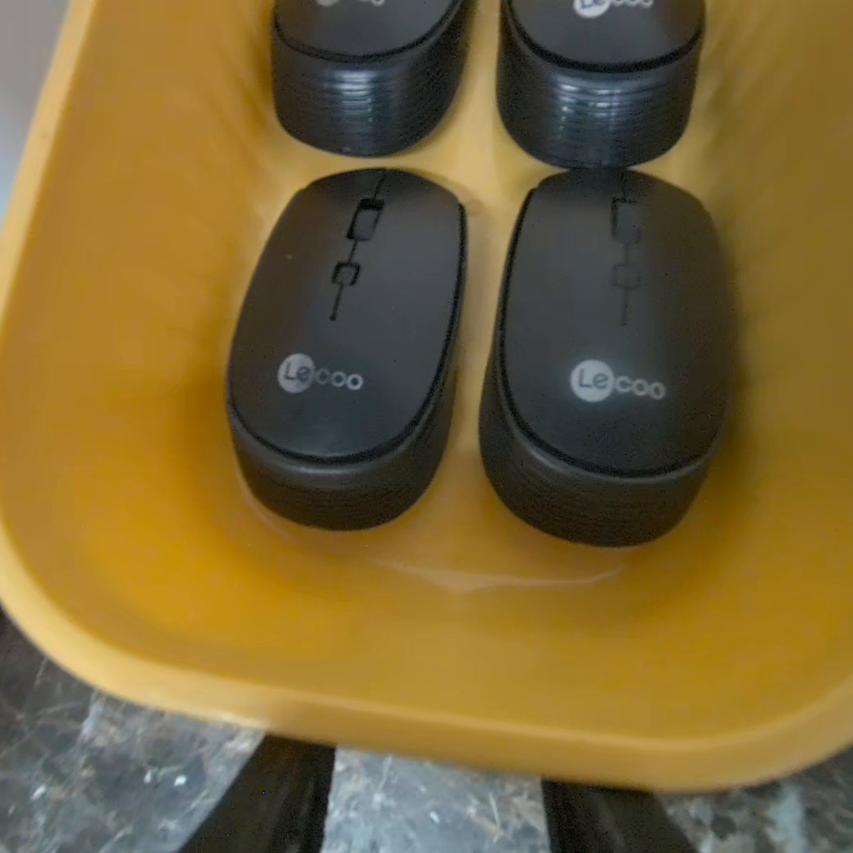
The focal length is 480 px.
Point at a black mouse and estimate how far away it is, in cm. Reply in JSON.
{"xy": [606, 398], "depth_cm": 10.7}
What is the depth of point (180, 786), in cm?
12.7
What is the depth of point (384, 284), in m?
0.119
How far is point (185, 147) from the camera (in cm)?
12.2
